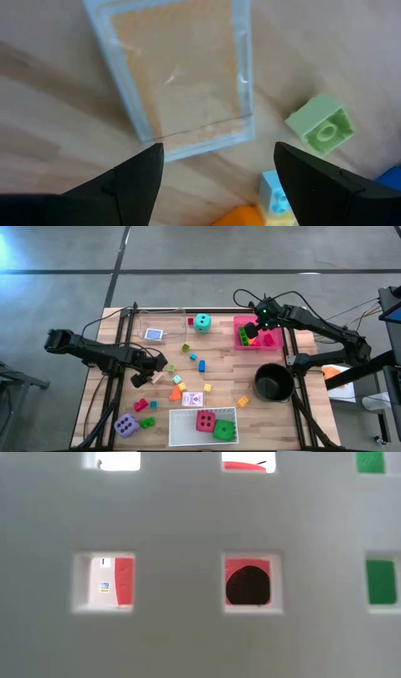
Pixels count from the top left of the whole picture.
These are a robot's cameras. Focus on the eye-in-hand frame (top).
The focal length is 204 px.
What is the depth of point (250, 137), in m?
0.150
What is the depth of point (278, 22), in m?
0.113
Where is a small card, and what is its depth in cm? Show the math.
Location: (182, 75)
Edge pixels: (116, 81), (251, 77)
Size in pixels = sqrt((251 - 116)^2 + (81 - 77)^2) = 135 px
Real size: about 7.8 cm
Depth = focal length * real size / size in pixels = 204 * 7.8 / 135 = 11.8 cm
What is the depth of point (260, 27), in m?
0.112
